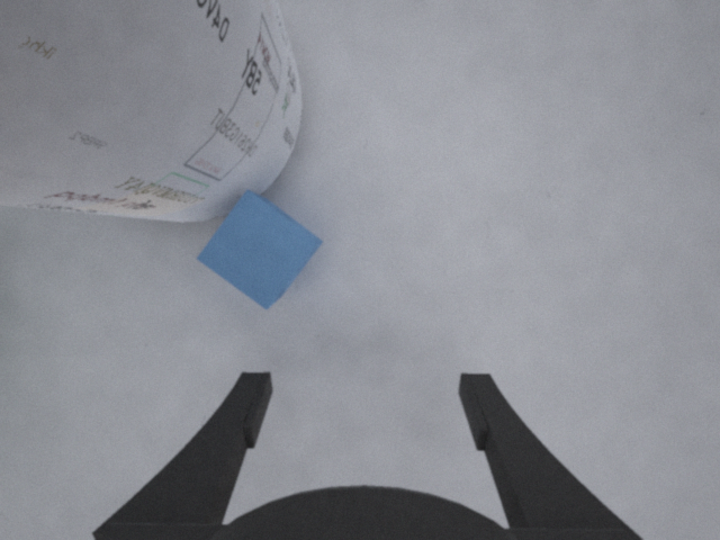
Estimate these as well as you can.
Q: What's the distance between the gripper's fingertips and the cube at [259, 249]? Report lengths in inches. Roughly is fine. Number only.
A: 2
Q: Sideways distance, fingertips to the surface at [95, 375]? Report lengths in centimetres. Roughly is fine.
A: left by 9
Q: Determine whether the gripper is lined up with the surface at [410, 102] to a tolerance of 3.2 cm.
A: no
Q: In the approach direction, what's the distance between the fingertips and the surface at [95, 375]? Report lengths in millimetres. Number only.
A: 8
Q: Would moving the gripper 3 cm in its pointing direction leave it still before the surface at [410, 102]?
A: yes
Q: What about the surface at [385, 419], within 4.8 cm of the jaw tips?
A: yes
